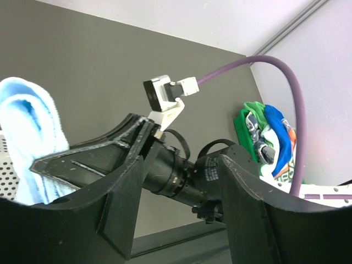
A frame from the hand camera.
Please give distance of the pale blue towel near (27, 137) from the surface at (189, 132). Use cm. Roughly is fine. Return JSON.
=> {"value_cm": 55}
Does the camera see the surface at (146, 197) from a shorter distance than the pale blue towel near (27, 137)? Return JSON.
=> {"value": false}
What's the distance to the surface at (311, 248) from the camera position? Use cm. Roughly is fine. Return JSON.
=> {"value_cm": 5}
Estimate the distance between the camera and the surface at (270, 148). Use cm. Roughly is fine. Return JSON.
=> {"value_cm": 73}
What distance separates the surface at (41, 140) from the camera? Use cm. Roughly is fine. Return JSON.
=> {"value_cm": 22}
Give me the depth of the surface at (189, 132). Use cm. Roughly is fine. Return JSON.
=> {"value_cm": 73}
